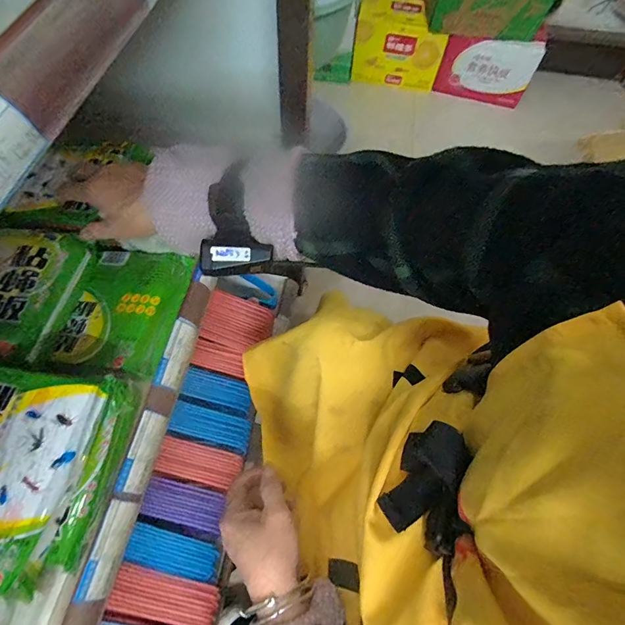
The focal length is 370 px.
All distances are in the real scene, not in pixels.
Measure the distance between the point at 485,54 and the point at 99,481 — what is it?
1.689 meters

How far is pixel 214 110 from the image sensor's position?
64.1 cm

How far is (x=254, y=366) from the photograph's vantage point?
1.831ft

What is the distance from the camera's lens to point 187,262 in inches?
17.52

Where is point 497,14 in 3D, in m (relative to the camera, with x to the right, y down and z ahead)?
(0.729, -1.177, 1.469)

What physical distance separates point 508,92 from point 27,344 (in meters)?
1.698

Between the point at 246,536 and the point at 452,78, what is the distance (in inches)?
68.66

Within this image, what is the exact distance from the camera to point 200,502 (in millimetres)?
570

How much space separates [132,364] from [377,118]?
1711 mm

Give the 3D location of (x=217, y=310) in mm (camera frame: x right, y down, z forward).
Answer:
(-174, -3, 682)

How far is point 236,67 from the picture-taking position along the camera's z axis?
57.6cm

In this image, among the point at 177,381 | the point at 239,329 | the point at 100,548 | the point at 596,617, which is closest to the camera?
the point at 596,617

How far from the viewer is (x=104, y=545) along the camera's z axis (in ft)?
1.119

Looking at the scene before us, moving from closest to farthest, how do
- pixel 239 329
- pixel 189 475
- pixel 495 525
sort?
1. pixel 495 525
2. pixel 189 475
3. pixel 239 329

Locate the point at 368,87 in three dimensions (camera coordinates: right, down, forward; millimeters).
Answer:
(236, -956, 1577)

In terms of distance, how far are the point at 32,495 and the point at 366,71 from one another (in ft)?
5.672

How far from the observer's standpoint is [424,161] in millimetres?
283

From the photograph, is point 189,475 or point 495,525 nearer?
point 495,525

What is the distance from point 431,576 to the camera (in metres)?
0.247

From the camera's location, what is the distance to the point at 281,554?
32.7 cm

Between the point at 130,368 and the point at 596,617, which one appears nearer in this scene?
the point at 596,617

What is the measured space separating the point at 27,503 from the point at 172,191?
275 mm

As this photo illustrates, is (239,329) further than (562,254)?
Yes
